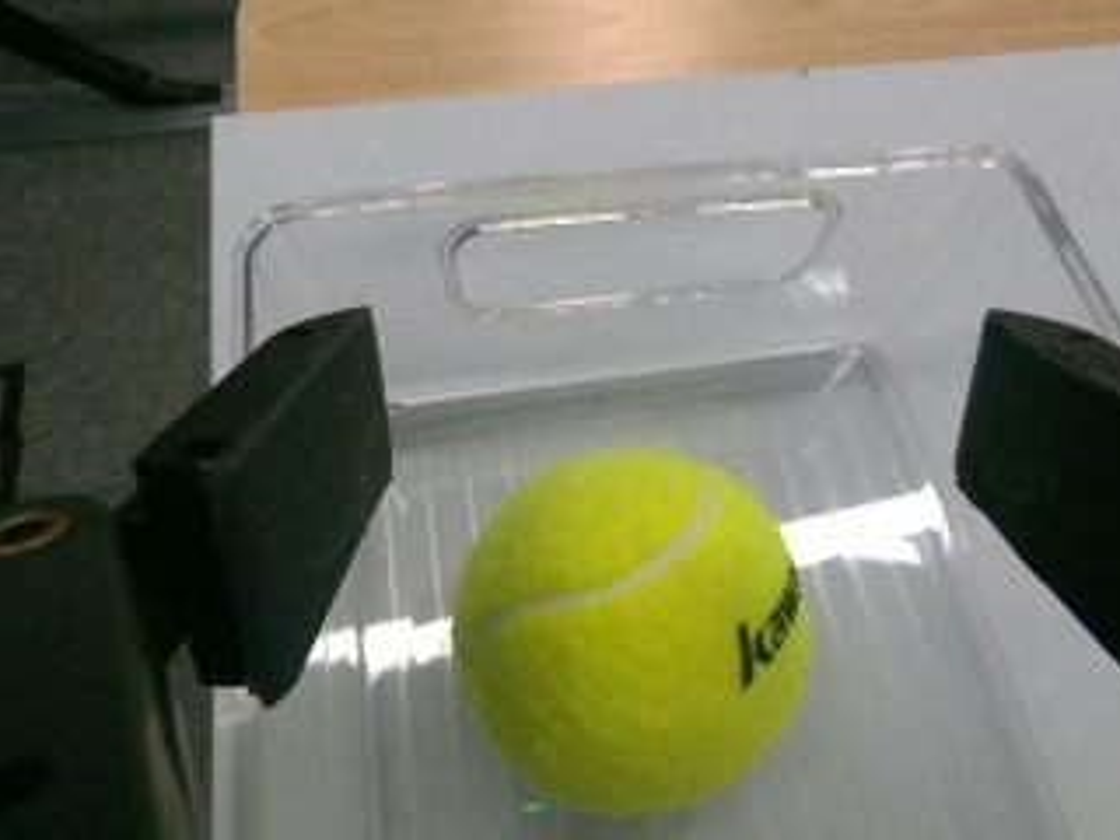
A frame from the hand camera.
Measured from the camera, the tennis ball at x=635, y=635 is 11.8 cm away.
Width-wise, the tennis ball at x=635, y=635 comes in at 6.0 cm.
